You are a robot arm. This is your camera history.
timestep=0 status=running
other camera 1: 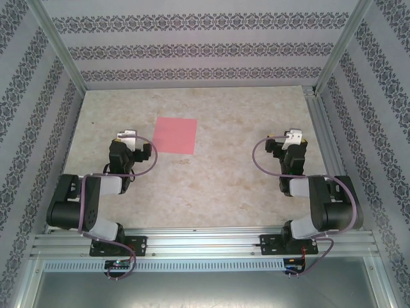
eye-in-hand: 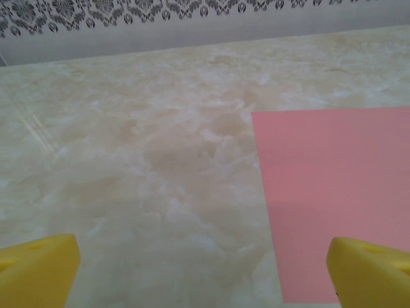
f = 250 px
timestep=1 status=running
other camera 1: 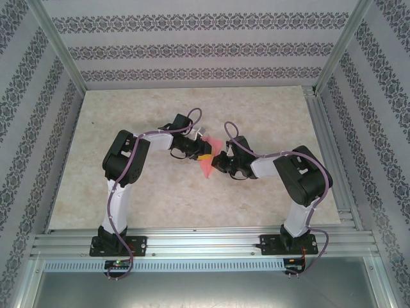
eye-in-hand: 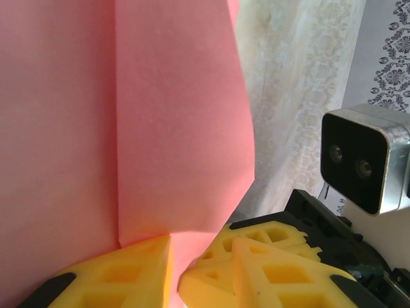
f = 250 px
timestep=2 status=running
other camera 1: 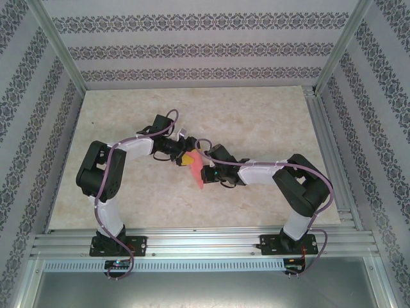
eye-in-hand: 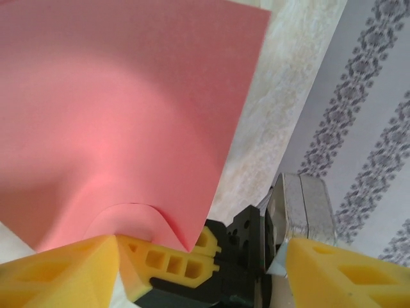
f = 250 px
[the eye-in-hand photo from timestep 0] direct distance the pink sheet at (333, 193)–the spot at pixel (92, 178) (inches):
8.4
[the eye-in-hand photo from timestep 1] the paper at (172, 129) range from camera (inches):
3.1
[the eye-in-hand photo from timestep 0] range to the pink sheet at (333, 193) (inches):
8.1
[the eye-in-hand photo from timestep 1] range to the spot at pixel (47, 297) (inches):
2.1
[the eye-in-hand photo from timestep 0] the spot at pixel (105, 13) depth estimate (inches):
15.3
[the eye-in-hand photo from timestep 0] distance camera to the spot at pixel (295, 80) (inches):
12.7
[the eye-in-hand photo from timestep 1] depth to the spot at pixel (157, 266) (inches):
2.7
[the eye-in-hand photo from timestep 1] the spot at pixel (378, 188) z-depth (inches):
3.8
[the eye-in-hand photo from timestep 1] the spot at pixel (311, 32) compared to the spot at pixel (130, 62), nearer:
spot at pixel (130, 62)
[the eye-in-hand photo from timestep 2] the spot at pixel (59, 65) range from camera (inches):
3.7
